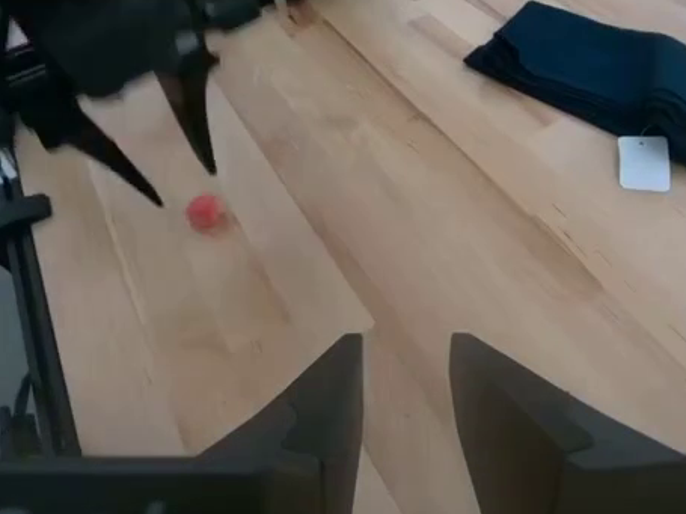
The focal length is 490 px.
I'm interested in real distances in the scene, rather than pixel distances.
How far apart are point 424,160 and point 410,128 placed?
0.04 meters

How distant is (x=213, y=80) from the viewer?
19.61 inches

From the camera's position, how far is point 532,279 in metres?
0.33

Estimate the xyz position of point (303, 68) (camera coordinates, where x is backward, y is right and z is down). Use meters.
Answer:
(-0.489, -0.038, -0.186)

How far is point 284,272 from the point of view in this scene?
0.36 metres

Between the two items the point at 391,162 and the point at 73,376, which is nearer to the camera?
the point at 73,376

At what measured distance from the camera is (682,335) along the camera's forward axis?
0.29 metres

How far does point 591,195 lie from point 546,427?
0.34 m

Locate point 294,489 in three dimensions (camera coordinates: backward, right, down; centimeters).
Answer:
(-4.3, -0.4, 2.0)

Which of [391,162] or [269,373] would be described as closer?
[269,373]

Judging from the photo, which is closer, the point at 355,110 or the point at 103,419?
the point at 103,419

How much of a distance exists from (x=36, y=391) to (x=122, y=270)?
0.324 ft

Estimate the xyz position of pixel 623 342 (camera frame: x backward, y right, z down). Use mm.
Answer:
(-291, 173, 53)

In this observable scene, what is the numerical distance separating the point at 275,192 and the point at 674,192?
304mm

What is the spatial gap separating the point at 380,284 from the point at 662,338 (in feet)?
0.59

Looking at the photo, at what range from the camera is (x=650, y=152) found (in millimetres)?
365

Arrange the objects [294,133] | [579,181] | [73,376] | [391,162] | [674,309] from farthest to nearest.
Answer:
1. [294,133]
2. [391,162]
3. [579,181]
4. [73,376]
5. [674,309]

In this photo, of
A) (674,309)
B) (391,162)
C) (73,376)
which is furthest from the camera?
(391,162)

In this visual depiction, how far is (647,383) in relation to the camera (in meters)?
0.28

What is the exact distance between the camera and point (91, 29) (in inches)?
8.44

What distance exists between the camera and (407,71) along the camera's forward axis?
46.5 cm

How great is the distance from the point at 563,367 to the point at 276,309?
189 mm

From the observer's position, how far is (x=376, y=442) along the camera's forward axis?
281 mm
